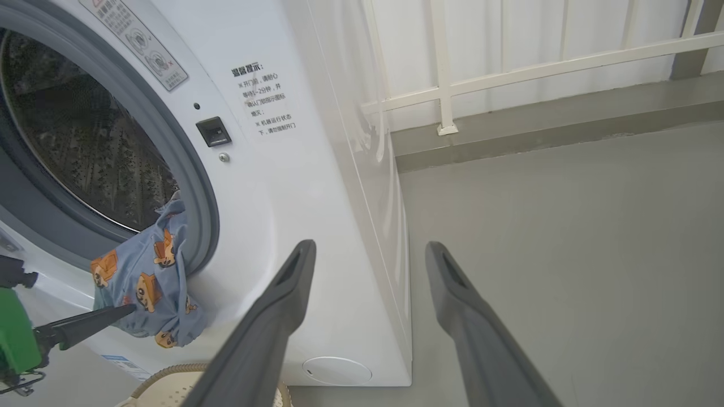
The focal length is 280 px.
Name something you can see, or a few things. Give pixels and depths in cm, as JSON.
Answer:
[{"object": "drum", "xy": [85, 141], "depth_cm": 46.4}, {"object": "grey gasket", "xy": [195, 186], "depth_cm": 24.8}]

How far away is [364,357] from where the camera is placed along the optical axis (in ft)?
1.169

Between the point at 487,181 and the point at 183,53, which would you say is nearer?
the point at 183,53

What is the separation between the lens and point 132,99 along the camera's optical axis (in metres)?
0.205

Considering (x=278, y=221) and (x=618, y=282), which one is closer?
(x=278, y=221)

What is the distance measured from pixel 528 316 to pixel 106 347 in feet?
2.384

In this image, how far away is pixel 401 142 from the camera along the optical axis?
96.5cm

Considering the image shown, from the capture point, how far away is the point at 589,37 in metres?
0.763

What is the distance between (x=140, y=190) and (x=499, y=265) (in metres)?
0.739

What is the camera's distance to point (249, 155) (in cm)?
22.4

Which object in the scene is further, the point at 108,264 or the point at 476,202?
the point at 476,202

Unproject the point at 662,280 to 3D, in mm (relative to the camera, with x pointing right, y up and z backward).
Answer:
(522, -136, -452)

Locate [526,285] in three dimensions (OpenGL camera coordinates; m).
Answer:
(0.316, -0.160, -0.523)

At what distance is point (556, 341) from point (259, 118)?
52.6cm

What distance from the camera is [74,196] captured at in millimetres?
375

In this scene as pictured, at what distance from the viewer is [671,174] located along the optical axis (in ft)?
2.149

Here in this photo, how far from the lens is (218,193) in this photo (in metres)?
0.253

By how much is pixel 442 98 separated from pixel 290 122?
2.644 feet
